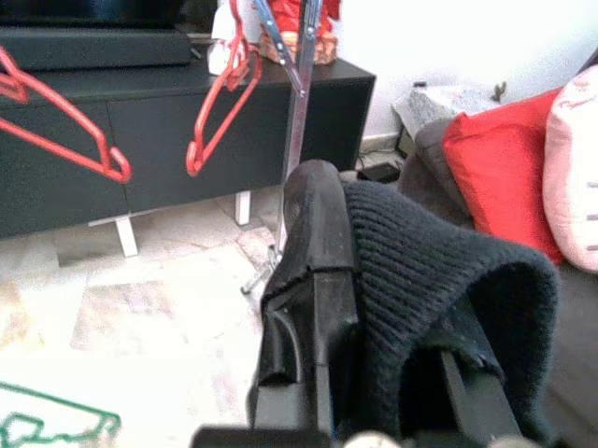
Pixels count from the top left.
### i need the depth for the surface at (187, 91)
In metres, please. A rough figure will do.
Roughly 0.92 m.

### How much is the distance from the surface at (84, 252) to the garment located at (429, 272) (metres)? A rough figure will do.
Roughly 1.35 m.

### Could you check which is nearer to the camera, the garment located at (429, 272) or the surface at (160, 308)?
The garment located at (429, 272).

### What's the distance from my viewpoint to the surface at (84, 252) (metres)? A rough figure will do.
Roughly 1.21 m.

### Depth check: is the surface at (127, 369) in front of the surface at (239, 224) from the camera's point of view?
Yes.

